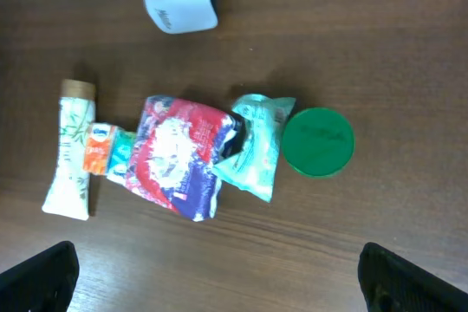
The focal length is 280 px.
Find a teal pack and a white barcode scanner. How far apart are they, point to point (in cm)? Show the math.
Teal pack: pixel (245, 170), depth ≈ 32.6 cm
White barcode scanner: pixel (179, 16), depth ≈ 38.2 cm
Offset in the image plane ≈ 22.3 cm
Depth offset = 38.2 - 32.6 = 5.6 cm
Total distance = sqrt(offset in the image plane^2 + depth offset^2) = sqrt(22.3^2 + 5.6^2) = 23.0 cm
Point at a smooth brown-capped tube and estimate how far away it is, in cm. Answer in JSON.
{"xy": [75, 89], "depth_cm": 41.5}
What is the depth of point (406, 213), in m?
0.309
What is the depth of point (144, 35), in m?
0.443
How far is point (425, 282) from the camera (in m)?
0.067
